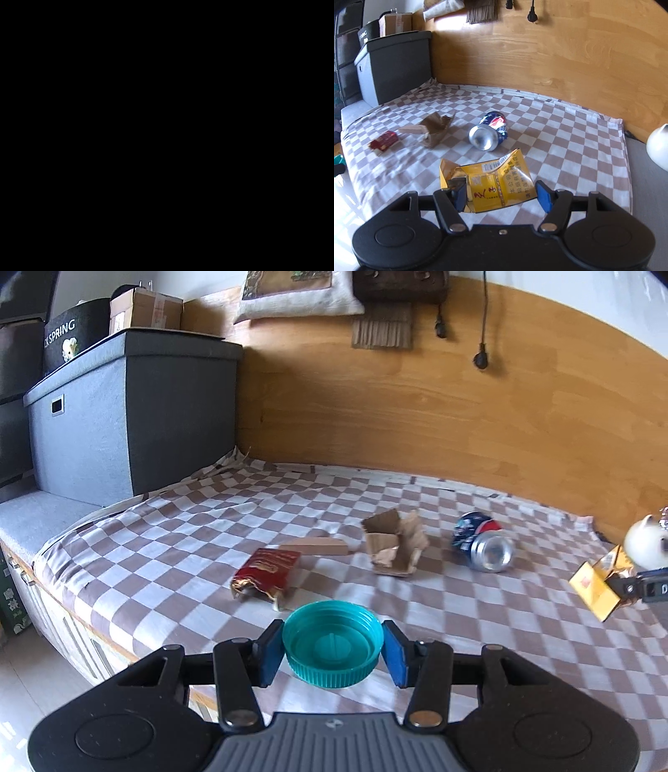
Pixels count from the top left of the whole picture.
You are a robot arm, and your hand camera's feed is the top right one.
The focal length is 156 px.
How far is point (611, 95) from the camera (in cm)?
40.2
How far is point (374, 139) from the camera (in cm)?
31.4
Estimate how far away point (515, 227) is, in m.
0.058
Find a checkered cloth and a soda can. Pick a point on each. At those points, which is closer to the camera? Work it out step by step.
Checkered cloth: pixel (574, 133), depth ≈ 40.3 cm
Soda can: pixel (489, 133), depth ≈ 31.6 cm
Comparison: 31.6 < 40.3
Closer to the camera: soda can
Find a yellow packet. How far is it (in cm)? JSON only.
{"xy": [492, 183], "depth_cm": 12.8}
